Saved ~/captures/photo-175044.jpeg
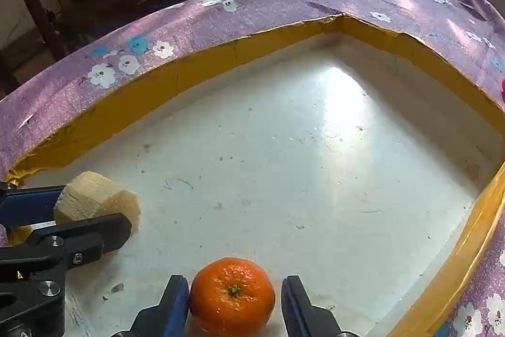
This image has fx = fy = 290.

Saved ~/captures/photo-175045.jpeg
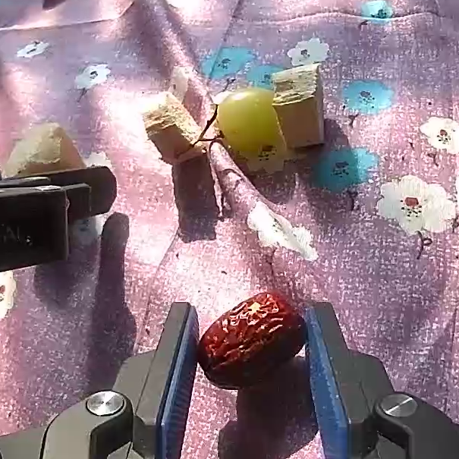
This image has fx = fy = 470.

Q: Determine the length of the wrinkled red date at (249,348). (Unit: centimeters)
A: The real-world length of the wrinkled red date at (249,348) comes to approximately 2.9 centimeters.
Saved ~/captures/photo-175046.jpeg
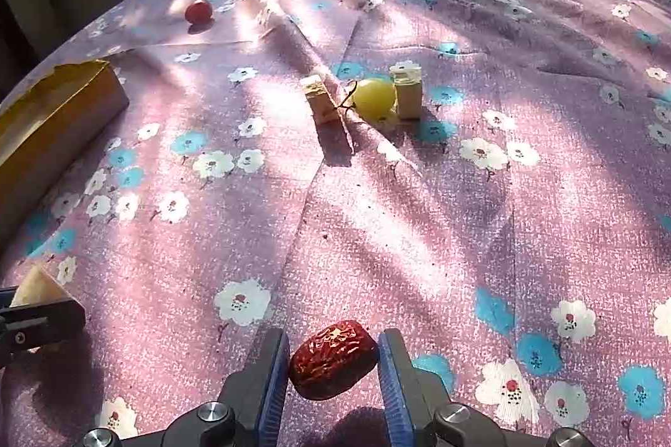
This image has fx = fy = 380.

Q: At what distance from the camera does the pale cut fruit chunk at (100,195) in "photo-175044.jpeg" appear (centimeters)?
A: The distance between the lens and the pale cut fruit chunk at (100,195) in "photo-175044.jpeg" is 13.2 centimeters.
